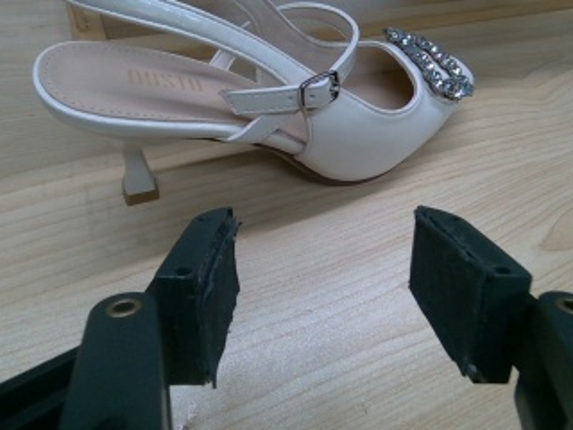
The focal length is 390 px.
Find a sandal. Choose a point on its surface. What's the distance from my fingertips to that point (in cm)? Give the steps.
Where the fingertips would meet: at (318, 241), depth ≈ 11.4 cm
Sandal: at (344, 103), depth ≈ 16.2 cm
Forward = object depth − fingertip depth = 16.2 − 11.4 = 4.8 cm
Right of the fingertips ≈ 1.5 cm
Down from the fingertips ≈ -5.4 cm
Distance = √(forward² + right² + down²) = √(4.8² + 1.5² + (-5.4)²) = 7.4 cm
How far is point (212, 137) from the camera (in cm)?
14.9
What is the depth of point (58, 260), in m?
0.167
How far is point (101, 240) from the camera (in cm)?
17.5
